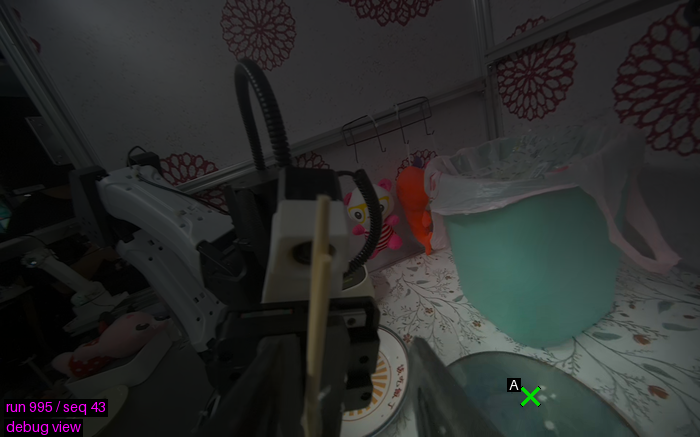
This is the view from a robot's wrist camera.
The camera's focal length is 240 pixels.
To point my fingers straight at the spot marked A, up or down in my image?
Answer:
down
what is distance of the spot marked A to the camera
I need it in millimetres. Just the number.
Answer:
309
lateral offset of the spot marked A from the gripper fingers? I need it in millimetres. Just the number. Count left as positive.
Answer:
-231
